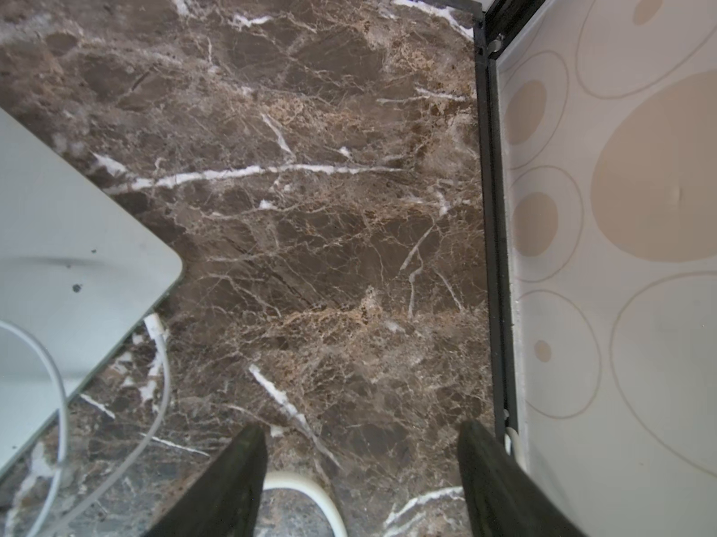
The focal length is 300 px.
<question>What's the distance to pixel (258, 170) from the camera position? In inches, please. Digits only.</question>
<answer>8</answer>
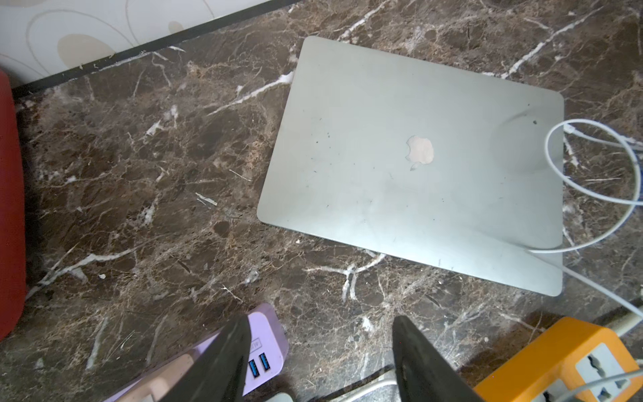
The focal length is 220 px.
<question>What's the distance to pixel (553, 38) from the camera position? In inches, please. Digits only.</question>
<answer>11</answer>
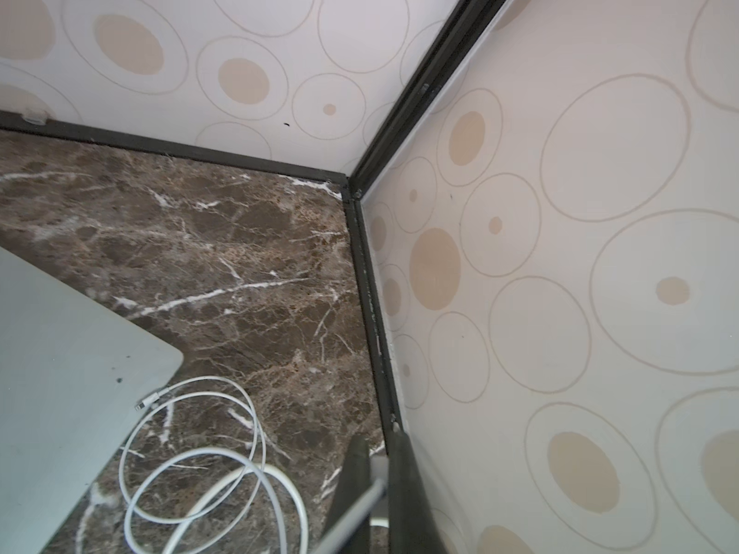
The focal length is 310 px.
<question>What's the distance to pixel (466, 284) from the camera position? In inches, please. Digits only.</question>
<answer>15</answer>
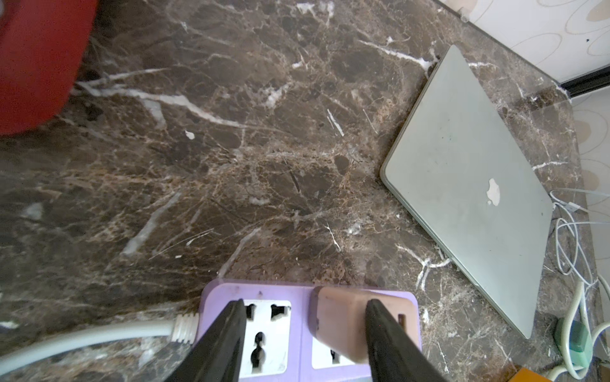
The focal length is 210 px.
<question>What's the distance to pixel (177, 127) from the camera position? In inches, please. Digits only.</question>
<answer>5</answer>
